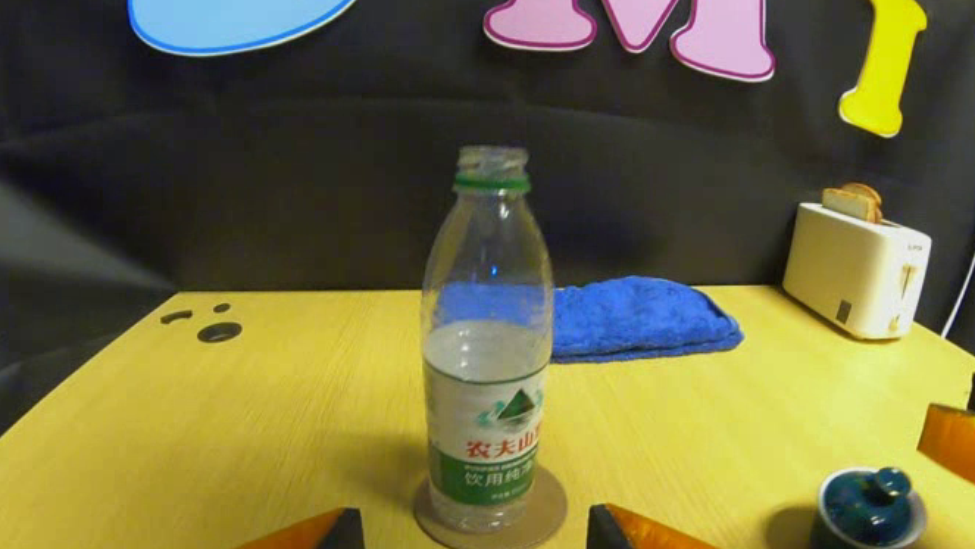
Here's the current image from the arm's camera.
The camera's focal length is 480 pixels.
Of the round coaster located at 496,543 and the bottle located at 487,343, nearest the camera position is the bottle.
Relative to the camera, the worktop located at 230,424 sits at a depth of 33 cm.
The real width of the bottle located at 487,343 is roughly 5 cm.
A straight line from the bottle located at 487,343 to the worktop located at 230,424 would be 26 cm long.
